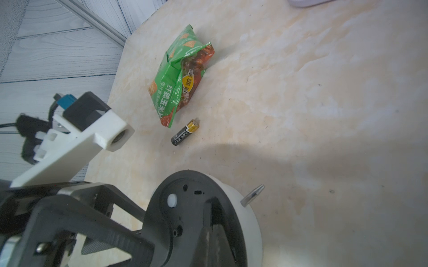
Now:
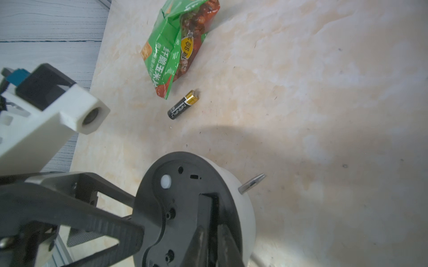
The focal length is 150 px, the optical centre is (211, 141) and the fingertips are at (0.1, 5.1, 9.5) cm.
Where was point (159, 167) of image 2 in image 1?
[166, 187]
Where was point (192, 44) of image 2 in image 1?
[193, 80]
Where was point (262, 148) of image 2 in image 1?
[256, 173]
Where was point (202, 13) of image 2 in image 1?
[199, 57]
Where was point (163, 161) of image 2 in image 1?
[169, 181]
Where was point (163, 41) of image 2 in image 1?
[166, 80]
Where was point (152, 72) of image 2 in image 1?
[157, 105]
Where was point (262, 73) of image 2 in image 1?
[254, 104]
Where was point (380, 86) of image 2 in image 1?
[357, 117]
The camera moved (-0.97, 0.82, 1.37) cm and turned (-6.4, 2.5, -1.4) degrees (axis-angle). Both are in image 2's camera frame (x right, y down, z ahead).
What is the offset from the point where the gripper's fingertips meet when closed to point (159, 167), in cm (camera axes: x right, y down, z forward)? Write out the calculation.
Match in image 1: (166, 187)
Lens distortion: small
With the camera's turn undone = (166, 187) rotated by (6.4, -2.5, 1.4) degrees = (159, 169)
Shift in y = 169 - 167 = 2 px, too small to triangulate
Depth ≈ 13.7 cm
Right of the camera ≈ -4.8 cm
Down from the camera ≈ 2.2 cm
From the fingertips = (right, down, depth) - fingertips = (-4.8, 2.2, 13.7) - (0.1, 5.1, 9.5) = (-4.9, -2.9, 4.2) cm
If I closed now, would that point be between the fingertips? no
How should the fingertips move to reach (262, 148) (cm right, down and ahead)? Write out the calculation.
Match in image 1: (256, 173)
Lens distortion: small
With the camera's turn undone = (256, 173) rotated by (6.4, -2.5, 1.4) degrees = (248, 157)
Shift in x = 248 - 262 = -14 px
Pixels from centre = 248 - 211 = 37 px
Depth = (focal length · move right - pixels from centre · move ahead) / shift = (150 · (-0.97) - 37 · 1.37) / (-14) = (-145.5 - 50.69) / (-14) = -196.19 / (-14) = 14.0 cm
Right of the camera ≈ 4.7 cm
Down from the camera ≈ 0.5 cm
From the fingertips = (right, down, depth) - fingertips = (4.7, 0.5, 14.0) - (0.1, 5.1, 9.5) = (4.6, -4.6, 4.5) cm
If I closed now, would that point be between the fingertips? no
